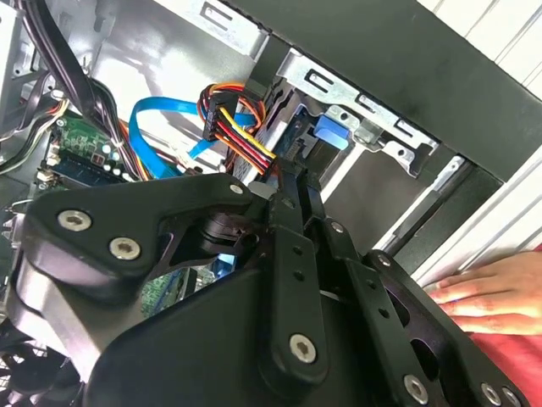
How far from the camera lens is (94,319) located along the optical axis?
0.065m

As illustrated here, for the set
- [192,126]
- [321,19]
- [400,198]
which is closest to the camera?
[321,19]

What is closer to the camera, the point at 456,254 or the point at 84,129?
the point at 84,129

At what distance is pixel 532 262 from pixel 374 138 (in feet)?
1.208

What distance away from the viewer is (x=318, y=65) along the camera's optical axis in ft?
0.447

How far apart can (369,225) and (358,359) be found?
164 millimetres

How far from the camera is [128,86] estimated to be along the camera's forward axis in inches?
11.79

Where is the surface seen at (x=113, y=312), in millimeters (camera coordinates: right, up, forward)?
(-32, -22, 68)

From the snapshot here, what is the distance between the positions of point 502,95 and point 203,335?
6.01 inches

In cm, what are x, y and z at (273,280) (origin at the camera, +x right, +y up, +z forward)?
(0.1, -1.8, 7.8)

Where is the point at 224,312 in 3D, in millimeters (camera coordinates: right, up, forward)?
(-9, -23, 71)

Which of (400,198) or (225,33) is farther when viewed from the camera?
(400,198)

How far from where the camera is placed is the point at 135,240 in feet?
0.237

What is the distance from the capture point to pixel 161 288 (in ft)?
1.310

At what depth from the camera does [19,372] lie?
0.320 metres

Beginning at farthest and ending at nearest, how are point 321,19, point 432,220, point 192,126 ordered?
point 192,126, point 432,220, point 321,19

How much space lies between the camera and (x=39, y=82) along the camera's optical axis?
0.215 m

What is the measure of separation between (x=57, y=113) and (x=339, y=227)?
26.3cm

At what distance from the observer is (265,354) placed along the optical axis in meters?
0.062

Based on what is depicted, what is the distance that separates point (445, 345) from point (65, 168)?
1.035 ft

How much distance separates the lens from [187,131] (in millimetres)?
322

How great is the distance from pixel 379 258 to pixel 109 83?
284 millimetres
